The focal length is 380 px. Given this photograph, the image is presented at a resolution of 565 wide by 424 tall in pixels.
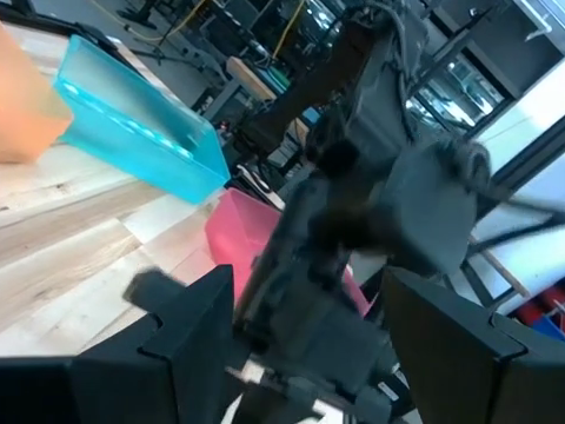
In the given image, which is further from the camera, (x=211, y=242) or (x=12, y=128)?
(x=211, y=242)

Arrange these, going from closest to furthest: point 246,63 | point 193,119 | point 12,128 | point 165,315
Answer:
point 165,315
point 12,128
point 193,119
point 246,63

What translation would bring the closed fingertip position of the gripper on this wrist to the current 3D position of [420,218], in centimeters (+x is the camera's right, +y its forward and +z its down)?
(6.1, 8.1, -1.7)

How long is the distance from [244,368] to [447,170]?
0.486 ft

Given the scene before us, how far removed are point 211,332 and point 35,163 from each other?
1.313 feet

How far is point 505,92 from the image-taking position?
4540 millimetres

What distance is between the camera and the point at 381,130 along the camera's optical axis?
0.24m

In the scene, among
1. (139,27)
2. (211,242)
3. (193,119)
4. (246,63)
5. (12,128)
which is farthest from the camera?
(139,27)

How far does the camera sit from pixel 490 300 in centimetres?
368.5

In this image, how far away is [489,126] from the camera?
4511mm

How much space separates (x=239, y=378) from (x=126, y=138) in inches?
14.52

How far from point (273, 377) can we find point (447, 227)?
0.12m

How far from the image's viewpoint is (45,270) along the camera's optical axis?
1.010 feet

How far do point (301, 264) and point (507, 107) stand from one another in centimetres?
512.3

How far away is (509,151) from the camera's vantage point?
436.8 centimetres

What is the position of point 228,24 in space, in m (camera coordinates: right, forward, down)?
(-0.585, 4.131, -2.041)

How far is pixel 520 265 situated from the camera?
3.83 metres

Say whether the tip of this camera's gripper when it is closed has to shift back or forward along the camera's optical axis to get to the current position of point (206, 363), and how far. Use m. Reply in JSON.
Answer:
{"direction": "back", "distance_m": 0.035}

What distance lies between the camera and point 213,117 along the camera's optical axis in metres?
2.06

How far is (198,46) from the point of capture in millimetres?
4316

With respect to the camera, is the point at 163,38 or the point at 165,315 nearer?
the point at 165,315

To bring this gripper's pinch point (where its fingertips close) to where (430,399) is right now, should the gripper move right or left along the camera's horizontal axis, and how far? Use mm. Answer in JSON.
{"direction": "right", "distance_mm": 23}

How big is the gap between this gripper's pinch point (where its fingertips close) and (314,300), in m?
0.10

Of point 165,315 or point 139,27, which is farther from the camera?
point 139,27

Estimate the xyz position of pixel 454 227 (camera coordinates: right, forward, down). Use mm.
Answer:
(87, 194, 8)

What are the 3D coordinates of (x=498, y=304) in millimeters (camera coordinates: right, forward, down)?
(2049, 3632, 878)

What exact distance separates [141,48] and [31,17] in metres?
3.35
